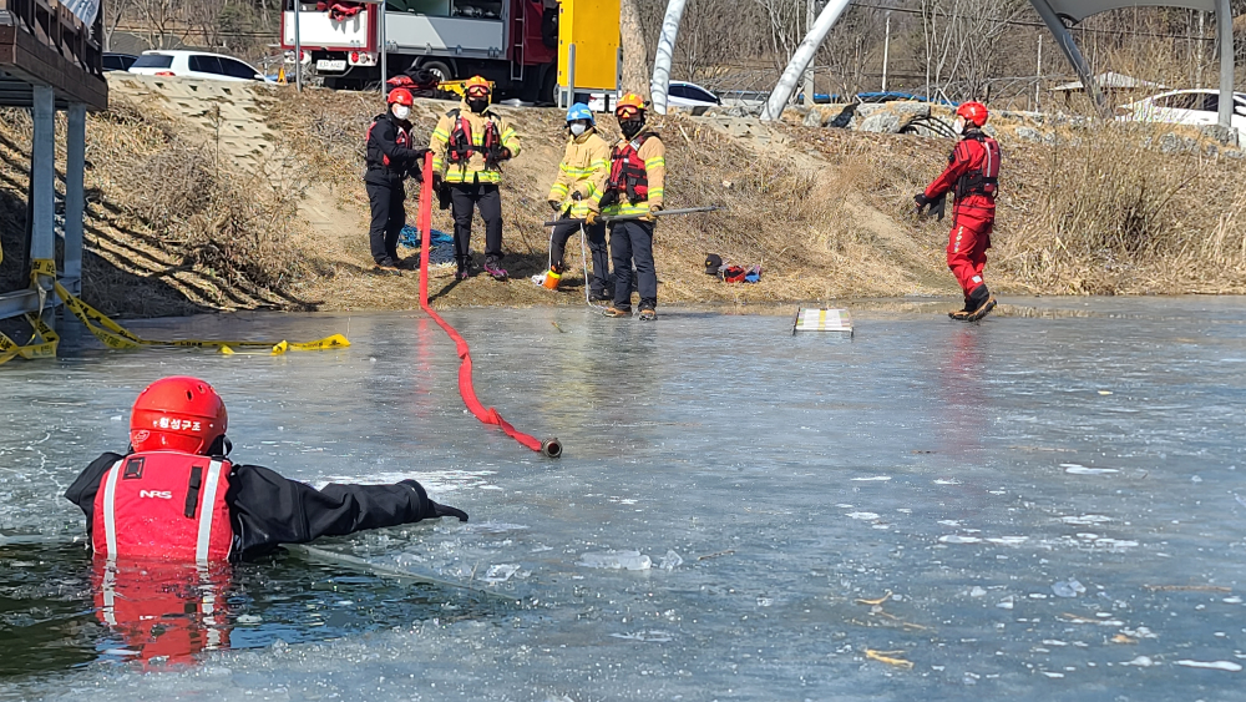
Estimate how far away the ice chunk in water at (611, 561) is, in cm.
511.7
